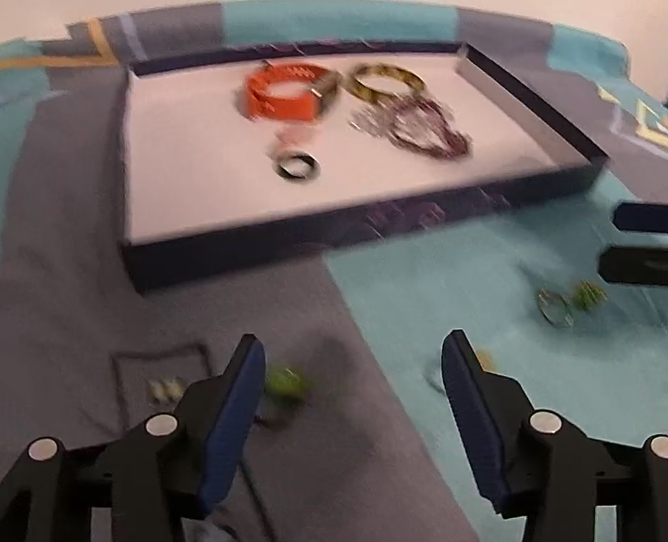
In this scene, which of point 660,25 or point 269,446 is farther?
point 660,25

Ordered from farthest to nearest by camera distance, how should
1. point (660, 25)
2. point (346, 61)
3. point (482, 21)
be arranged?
point (660, 25) > point (482, 21) > point (346, 61)

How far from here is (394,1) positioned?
369mm

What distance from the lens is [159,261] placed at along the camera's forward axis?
6.37 inches

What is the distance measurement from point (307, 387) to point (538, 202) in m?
0.180

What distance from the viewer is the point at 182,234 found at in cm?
15.7

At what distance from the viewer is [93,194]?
20.6cm

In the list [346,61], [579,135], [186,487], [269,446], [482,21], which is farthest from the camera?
[482,21]

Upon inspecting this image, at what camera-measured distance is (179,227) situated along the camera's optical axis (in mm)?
198

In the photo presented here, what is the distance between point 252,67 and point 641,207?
0.285 metres

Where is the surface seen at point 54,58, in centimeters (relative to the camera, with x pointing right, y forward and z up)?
(-24.9, 27.7, 17.8)

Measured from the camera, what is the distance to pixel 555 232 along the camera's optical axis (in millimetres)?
229

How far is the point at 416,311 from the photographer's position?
185 millimetres

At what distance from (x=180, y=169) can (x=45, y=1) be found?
242 mm

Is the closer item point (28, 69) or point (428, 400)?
point (428, 400)

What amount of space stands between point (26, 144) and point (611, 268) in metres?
0.355

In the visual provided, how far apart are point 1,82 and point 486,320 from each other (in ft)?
1.378

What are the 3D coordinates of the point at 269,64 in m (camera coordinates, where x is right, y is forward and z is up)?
(-0.049, 0.286, 0.152)

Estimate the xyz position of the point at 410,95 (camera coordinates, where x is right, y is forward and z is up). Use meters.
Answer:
(0.056, 0.290, 0.129)

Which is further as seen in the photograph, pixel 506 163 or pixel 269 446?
pixel 506 163

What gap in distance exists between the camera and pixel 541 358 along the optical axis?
17.3cm

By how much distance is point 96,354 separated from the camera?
0.496 ft
